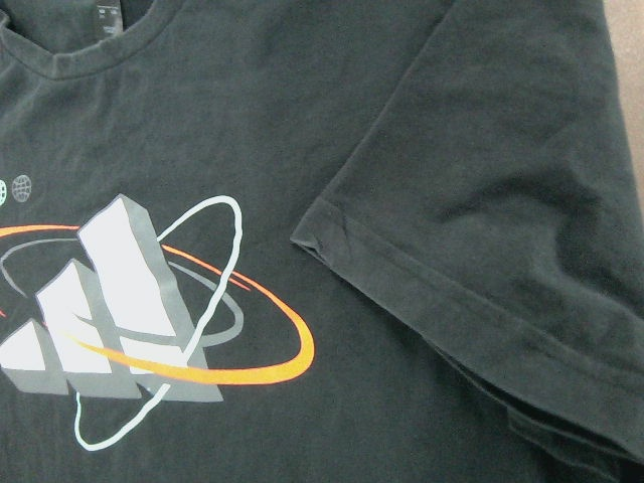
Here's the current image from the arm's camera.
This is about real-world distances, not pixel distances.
Measure the straight-line distance from the point at (34,87) to the point at (502,93). Answer: It comes to 27.7 centimetres.
Less than 13 centimetres between the lens and the point at (438,368)? True or false? Answer: false
Tell me the distance between the point at (378,384) and the point at (292,60). Answer: Somewhere around 16.1 centimetres.
The point at (274,220) is how far from the camera? Answer: Somewhere near 23.1 centimetres.
